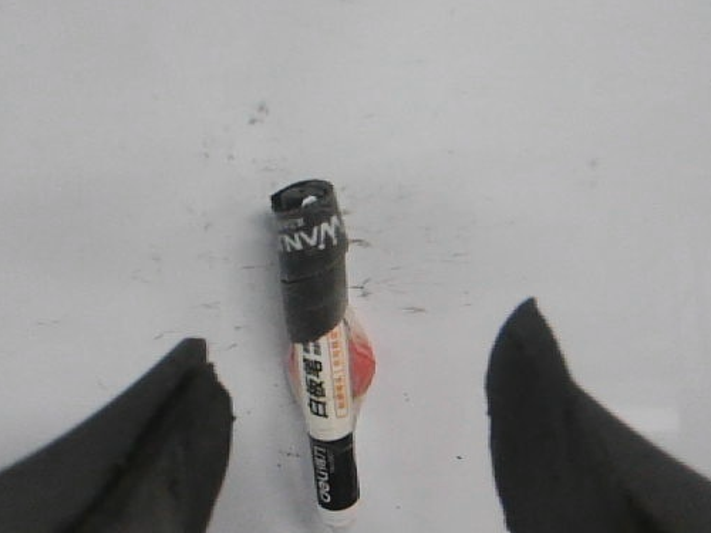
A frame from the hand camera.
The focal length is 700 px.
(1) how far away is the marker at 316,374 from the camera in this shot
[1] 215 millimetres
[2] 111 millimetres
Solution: [1]
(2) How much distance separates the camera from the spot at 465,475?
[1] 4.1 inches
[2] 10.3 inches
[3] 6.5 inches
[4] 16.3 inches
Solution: [2]
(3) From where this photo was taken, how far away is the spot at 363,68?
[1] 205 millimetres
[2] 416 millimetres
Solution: [1]
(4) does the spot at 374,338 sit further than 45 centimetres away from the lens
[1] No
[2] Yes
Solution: [1]
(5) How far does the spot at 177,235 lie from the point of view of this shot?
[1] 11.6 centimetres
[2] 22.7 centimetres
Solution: [2]
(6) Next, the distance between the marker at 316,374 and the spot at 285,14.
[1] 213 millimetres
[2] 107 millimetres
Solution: [2]
